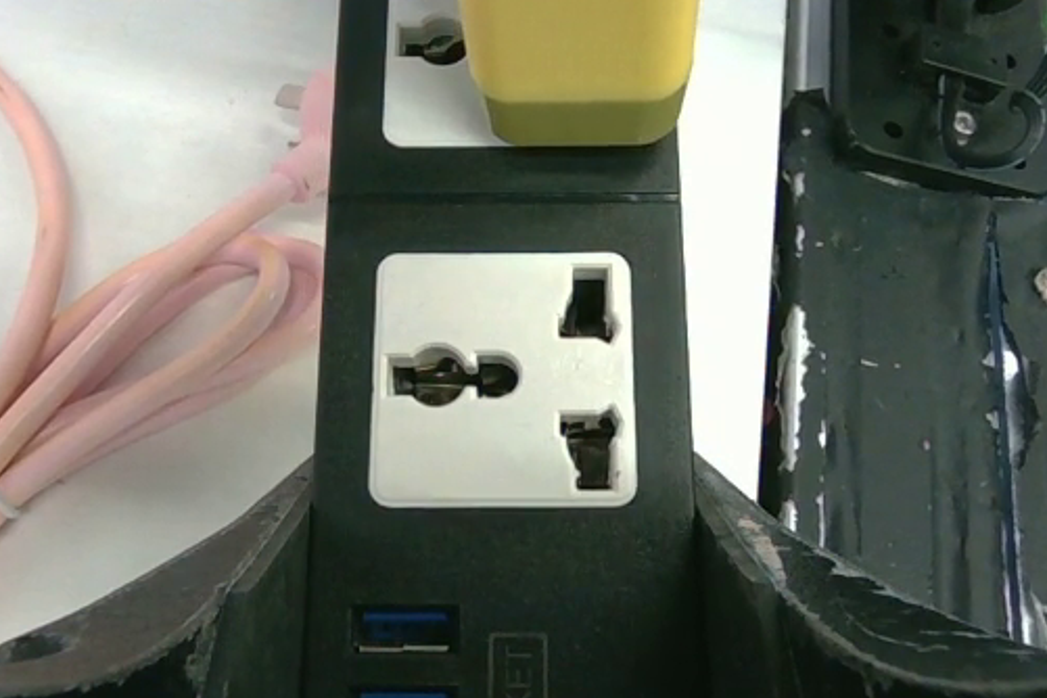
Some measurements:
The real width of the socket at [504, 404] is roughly 0.033 metres.
